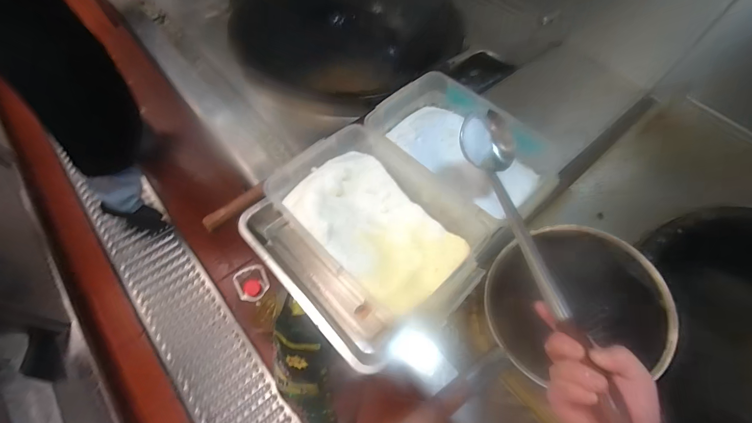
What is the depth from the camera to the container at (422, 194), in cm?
62.5
